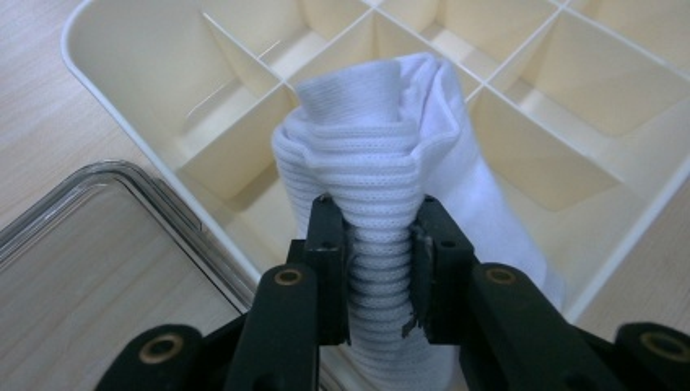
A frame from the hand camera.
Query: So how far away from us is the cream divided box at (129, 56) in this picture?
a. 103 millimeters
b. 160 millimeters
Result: b.
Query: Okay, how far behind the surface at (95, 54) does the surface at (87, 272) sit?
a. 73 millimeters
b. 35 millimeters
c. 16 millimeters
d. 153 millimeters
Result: b.
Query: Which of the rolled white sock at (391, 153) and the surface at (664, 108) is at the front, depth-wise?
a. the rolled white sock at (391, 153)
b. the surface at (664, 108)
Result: a.
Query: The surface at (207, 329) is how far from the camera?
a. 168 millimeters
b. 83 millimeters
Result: a.
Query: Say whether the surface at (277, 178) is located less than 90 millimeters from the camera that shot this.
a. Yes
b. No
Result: b.
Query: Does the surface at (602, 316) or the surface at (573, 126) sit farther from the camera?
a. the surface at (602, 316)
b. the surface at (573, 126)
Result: b.
